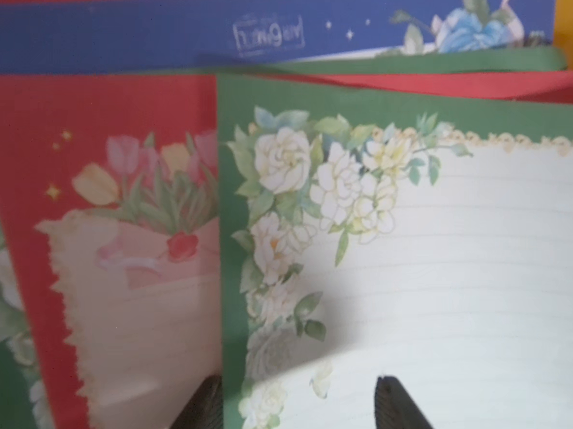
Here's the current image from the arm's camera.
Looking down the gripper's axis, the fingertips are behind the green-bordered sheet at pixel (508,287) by 2.2 cm.
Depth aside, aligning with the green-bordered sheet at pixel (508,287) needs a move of 6.9 cm right and 1.7 cm up.
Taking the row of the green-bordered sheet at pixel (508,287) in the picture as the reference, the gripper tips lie below it.
